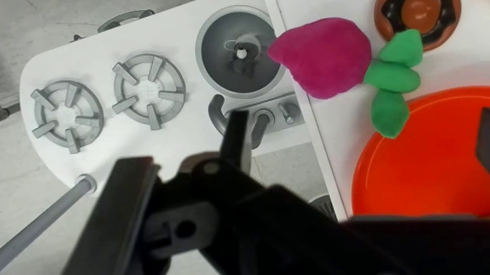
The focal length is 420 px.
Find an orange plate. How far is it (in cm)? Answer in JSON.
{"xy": [421, 177], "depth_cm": 34.2}
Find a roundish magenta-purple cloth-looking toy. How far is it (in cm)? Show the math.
Position in the image: (322, 49)
Endpoints: (298, 27), (356, 84)
Apparent size = √((356 − 298)² + (84 − 27)²) = 81 px
Physical size ≈ 5.9 cm
Depth = focal length × physical size / apparent size = 420 × 5.9 / 81 = 30.6 cm
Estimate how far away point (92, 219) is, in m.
0.093
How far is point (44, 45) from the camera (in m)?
1.250
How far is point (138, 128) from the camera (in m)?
0.779
